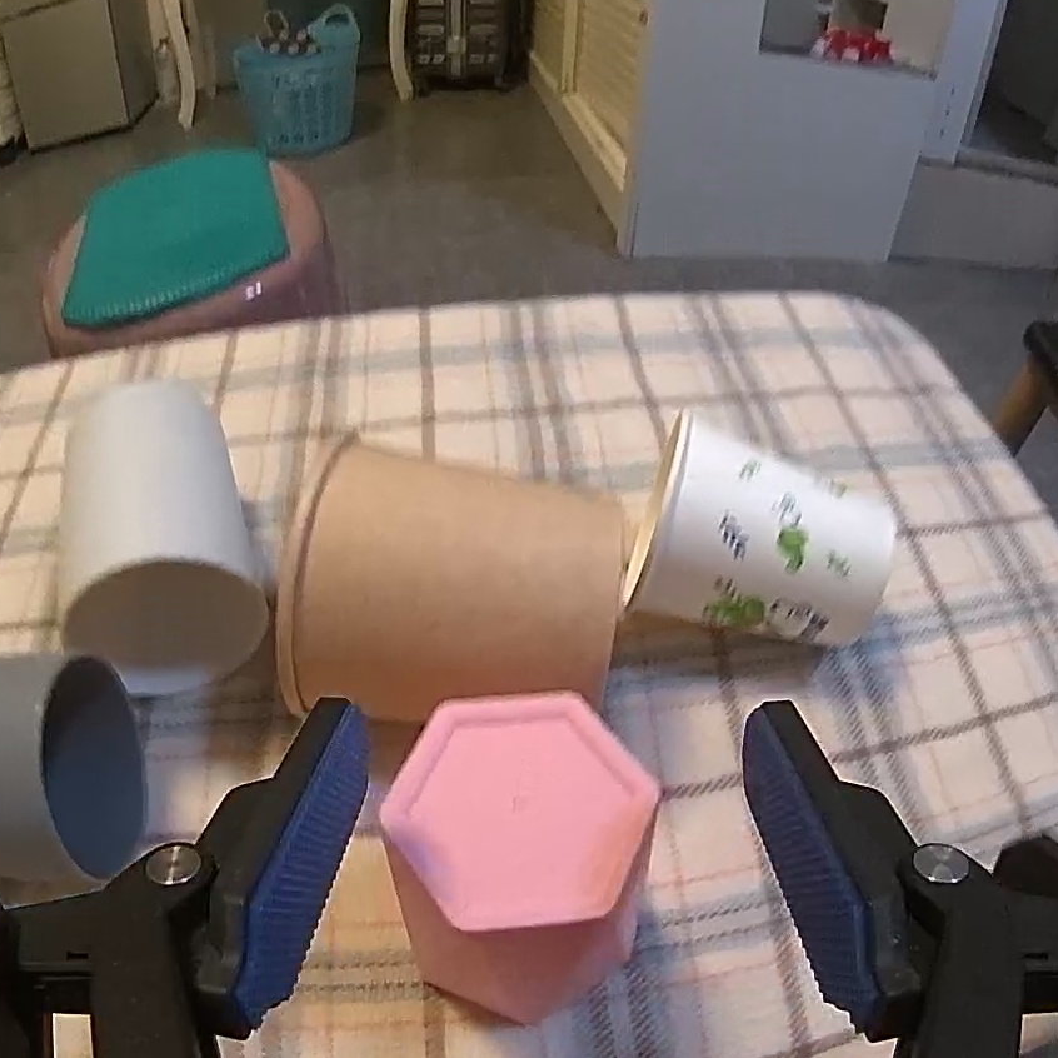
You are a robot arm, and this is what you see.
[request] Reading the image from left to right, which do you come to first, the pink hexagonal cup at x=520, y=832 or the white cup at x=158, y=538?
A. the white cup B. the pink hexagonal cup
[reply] A.
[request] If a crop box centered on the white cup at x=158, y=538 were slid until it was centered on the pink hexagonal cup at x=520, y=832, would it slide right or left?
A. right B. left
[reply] A.
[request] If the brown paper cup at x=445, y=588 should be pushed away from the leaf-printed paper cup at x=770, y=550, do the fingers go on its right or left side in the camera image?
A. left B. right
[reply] B.
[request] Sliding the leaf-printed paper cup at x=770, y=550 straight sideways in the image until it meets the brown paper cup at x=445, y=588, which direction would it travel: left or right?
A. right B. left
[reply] B.
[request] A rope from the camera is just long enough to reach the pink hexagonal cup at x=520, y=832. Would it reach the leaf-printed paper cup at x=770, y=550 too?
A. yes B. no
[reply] B.
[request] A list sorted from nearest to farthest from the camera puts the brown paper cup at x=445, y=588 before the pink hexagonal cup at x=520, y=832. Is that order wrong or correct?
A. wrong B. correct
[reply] A.
